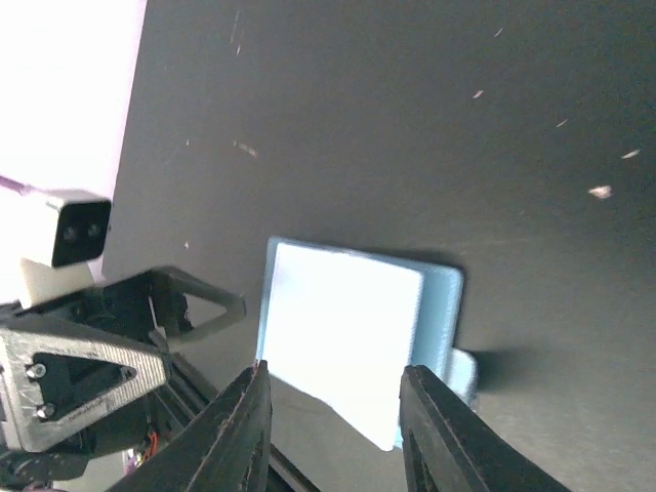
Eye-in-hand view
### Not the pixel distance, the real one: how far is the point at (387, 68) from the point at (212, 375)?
0.298 m

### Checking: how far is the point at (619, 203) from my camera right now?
0.165 m

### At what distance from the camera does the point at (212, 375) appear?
0.372 m

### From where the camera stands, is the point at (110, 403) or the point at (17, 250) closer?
The point at (110, 403)

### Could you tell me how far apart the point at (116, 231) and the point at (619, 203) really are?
0.588 m

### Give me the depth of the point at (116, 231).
0.574 m

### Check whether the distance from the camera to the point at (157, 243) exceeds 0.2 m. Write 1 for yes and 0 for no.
1

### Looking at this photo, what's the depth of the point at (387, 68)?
0.254 m

